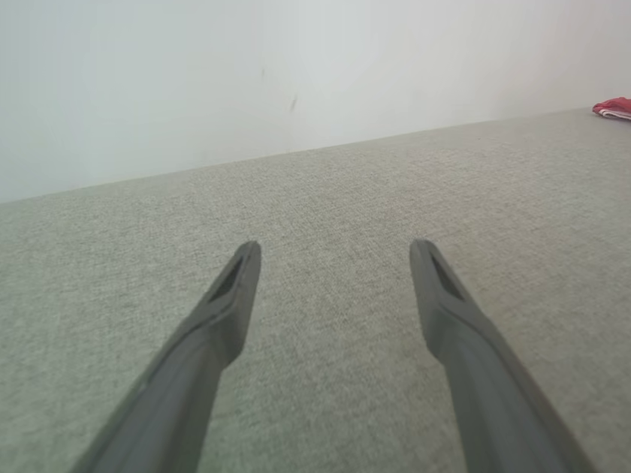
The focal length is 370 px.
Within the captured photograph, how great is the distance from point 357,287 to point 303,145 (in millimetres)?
299

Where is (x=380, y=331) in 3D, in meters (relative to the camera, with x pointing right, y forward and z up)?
(0.035, 0.197, -0.052)

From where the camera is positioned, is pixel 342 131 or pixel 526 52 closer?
pixel 342 131

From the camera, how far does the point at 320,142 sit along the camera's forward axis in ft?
1.608

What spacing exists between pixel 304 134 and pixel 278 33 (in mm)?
120

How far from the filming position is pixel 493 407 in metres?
0.062

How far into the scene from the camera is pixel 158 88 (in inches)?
14.94

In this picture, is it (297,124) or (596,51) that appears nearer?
(297,124)

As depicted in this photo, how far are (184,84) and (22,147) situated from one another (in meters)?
0.167

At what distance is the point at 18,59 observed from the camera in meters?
0.321

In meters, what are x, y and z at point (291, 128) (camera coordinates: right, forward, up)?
(-0.031, 0.463, 0.136)

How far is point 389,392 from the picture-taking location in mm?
165

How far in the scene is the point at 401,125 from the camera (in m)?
0.531

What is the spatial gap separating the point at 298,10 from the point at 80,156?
0.279 meters

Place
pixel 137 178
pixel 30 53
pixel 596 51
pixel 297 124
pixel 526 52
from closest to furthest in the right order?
pixel 30 53, pixel 137 178, pixel 297 124, pixel 526 52, pixel 596 51

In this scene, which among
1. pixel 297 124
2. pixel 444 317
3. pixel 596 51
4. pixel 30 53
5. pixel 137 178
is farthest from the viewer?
pixel 596 51

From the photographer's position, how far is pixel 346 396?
0.540ft

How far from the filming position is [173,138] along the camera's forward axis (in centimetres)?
41.0

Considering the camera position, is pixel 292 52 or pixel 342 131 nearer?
pixel 292 52

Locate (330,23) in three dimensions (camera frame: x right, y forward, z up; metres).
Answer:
(0.018, 0.418, 0.246)

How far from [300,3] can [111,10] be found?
7.37 inches

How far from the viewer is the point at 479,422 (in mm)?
63

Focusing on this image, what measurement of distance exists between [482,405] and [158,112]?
16.34 inches
